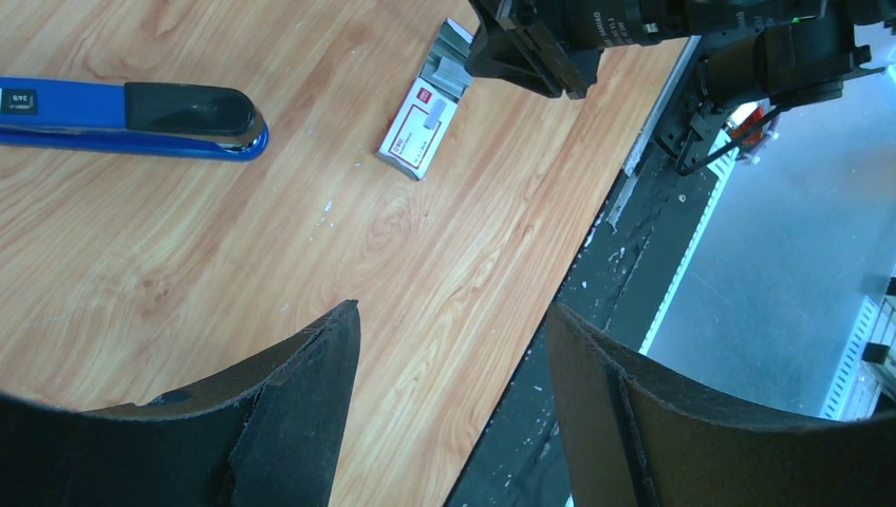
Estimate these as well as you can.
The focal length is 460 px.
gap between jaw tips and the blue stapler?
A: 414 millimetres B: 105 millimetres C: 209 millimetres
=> C
